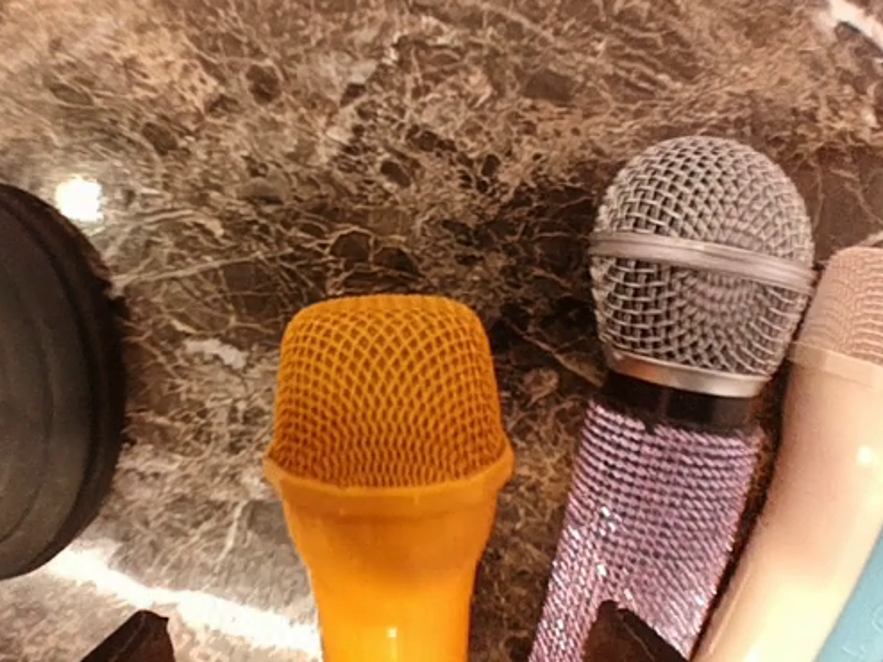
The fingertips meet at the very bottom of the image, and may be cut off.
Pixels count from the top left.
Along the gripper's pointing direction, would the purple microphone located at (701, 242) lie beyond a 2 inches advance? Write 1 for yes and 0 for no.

0

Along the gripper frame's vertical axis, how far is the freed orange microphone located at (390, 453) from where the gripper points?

It's 2.4 centimetres up.

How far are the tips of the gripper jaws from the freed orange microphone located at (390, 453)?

Roughly 3.4 centimetres.

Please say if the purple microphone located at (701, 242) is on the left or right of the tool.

Hmm, right.

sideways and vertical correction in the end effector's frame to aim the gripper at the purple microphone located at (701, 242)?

Move the gripper 5.8 centimetres right and 6.0 centimetres up.

